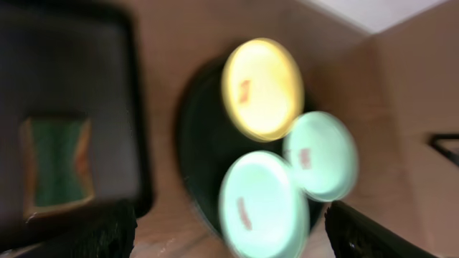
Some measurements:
Operator: How far must the jaws travel forward to reach the level of the yellow plate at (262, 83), in cm?
Robot: 37 cm
Operator: Left or right: where is the yellow plate relative to the jaws?
Robot: right
